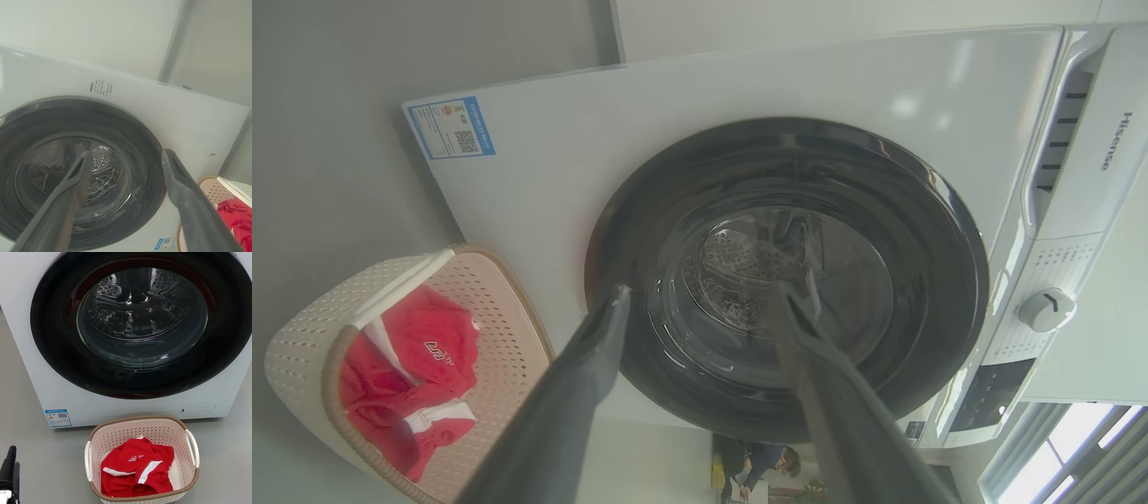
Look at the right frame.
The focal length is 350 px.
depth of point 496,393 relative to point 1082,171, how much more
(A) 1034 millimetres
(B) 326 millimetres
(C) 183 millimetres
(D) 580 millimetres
(C)
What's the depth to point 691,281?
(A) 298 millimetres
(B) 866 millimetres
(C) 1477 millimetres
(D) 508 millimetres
(D)
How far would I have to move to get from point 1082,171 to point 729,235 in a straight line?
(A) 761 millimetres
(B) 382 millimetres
(B)
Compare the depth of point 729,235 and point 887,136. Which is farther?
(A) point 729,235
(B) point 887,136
(A)
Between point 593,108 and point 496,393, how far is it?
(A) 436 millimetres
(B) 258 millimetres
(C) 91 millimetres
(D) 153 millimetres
(A)
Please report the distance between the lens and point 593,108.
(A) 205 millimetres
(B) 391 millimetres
(B)
